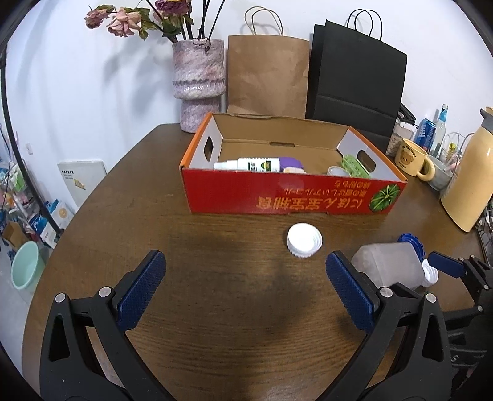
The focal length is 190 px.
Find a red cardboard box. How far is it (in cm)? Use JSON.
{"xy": [277, 197], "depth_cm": 22.5}
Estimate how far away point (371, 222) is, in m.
0.243
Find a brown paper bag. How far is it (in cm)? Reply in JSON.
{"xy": [265, 74], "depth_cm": 38.9}
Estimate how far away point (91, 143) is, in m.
0.582
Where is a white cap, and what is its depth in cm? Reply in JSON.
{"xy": [304, 240], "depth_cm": 19.9}
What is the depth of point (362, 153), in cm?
33.0
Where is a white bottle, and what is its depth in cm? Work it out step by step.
Position in the image: (250, 164)
Edge pixels: (214, 164), (280, 165)
Size in pixels = √((280 − 214)² + (165 − 164)²) = 66 px
Physical size ≈ 9.7 cm
Depth = focal length × physical size ÷ size in pixels = 190 × 9.7 ÷ 66 = 27.9 cm
